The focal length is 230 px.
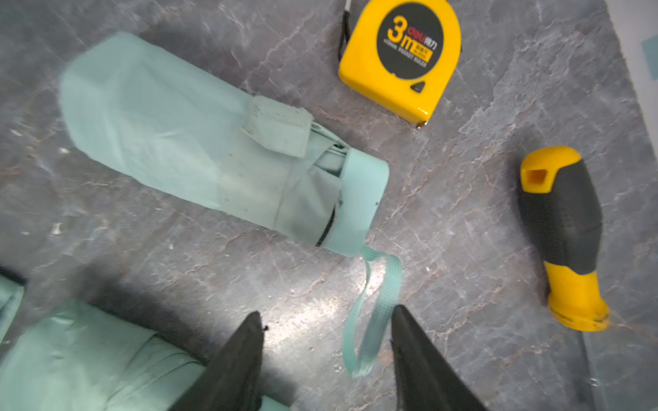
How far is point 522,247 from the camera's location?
0.522ft

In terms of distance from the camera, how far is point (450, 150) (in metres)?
0.15

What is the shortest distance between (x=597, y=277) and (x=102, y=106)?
28.4 cm

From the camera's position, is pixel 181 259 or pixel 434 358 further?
pixel 181 259

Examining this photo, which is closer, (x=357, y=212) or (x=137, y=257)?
(x=357, y=212)

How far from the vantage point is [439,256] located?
0.16 metres

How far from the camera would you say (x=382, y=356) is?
16.3 cm

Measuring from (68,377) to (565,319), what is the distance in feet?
0.94

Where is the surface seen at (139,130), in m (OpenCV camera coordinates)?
(-0.087, -0.030, 0.108)

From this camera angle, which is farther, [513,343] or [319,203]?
[513,343]

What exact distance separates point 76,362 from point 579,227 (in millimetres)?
276

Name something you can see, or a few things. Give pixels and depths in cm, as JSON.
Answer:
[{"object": "mint umbrella", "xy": [213, 142], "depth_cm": 11.1}, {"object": "yellow tape measure", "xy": [399, 60], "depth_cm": 12.3}, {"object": "yellow-black screwdriver", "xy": [562, 230], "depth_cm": 13.0}]

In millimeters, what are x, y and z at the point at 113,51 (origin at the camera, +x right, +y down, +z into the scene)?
(-102, -66, 111)

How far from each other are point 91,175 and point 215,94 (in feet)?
0.35

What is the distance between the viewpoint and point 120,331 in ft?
0.43

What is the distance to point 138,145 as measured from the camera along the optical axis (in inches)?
4.33

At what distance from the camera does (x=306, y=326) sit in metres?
0.16

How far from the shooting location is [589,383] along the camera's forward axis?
167 millimetres
